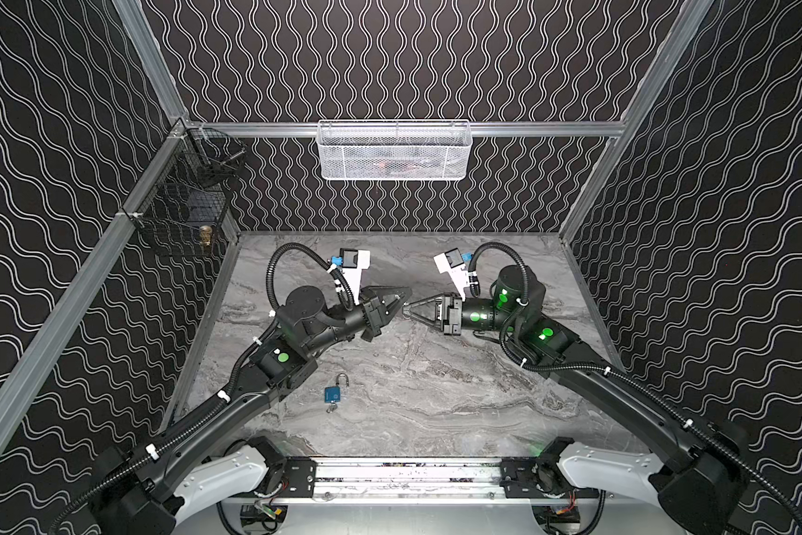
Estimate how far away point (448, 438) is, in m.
0.813
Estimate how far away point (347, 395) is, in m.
0.874
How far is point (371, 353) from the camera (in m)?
0.948
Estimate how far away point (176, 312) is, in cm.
92.3
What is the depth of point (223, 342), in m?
0.976
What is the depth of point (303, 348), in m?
0.520
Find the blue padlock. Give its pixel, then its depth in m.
(332, 394), 0.863 m
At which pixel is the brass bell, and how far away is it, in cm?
(205, 230), 82.3 cm
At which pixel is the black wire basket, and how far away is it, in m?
(178, 212), 0.942 m
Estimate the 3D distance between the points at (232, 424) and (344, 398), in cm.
36.5
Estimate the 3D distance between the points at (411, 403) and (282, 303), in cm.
47.6
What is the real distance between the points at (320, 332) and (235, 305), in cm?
61.5
